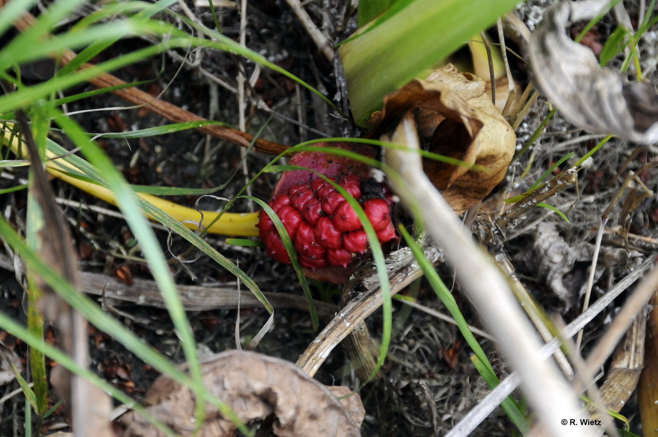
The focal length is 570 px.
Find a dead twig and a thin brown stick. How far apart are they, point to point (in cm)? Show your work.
Dead twig: at (360, 312), depth ≈ 15.7 cm
Thin brown stick: at (536, 198), depth ≈ 16.2 cm
Gap in the image plane ≈ 5.9 cm
Depth gap = 16.2 - 15.7 = 0.5 cm
Distance = √(gap in the image plane² + depth gap²) = √(5.9² + 0.5²) = 5.9 cm
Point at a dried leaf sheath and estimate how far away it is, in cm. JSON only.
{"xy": [455, 133], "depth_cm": 14.3}
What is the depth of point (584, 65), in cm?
12.2
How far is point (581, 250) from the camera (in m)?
0.178
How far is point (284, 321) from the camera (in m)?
0.188
